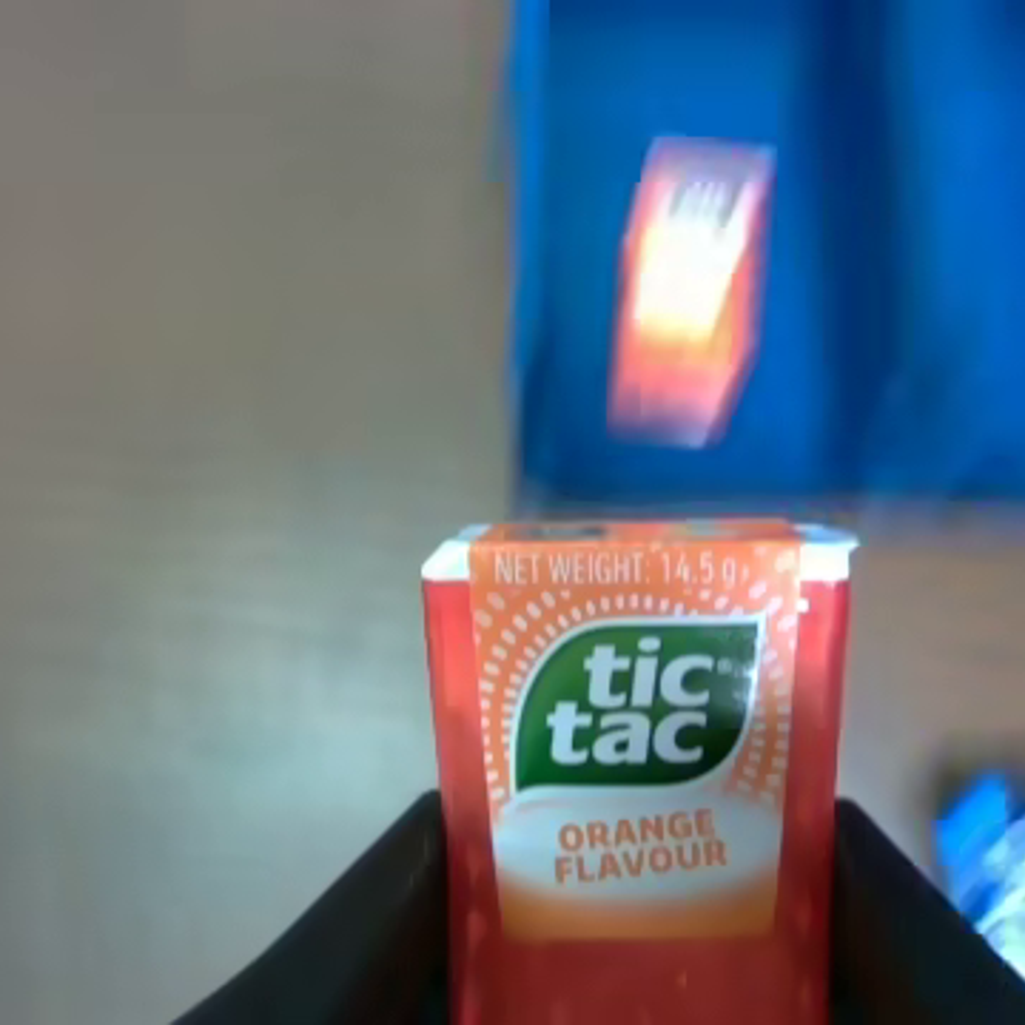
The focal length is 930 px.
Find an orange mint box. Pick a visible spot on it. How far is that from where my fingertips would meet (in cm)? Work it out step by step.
Where the fingertips would meet: at (622, 856), depth: about 9.6 cm
Orange mint box: at (630, 639), depth: about 7.5 cm
Forward = object depth - fingertip depth = 7.5 - 9.6 = -2.1 cm
Right of the fingertips: about 0.1 cm
Down from the fingertips: about -2.6 cm
Straight-line distance = sqrt(forward^2 + right^2 + down^2) = sqrt((-2.1)^2 + 0.1^2 + (-2.6)^2) = 3.3 cm
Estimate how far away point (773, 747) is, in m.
0.076
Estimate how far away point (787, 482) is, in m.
0.291
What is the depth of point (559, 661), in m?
0.076
